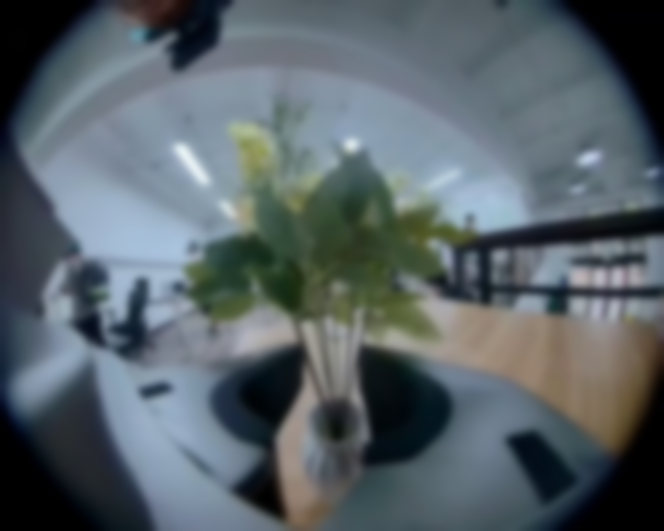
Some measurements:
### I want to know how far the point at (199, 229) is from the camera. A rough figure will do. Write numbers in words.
four hundred twenty centimetres

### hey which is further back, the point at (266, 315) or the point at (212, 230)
the point at (212, 230)

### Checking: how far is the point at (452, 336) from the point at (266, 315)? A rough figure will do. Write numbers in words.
three hundred fifty-two centimetres

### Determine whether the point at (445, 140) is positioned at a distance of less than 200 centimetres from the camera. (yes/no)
no

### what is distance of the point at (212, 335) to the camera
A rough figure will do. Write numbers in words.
two hundred fifteen centimetres

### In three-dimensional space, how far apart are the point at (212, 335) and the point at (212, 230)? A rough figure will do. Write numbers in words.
four hundred sixteen centimetres

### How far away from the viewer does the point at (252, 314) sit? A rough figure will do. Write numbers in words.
three hundred thirty-five centimetres

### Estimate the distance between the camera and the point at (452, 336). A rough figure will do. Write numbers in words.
thirty-two centimetres

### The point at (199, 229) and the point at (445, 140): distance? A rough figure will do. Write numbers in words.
seven hundred thirty-four centimetres

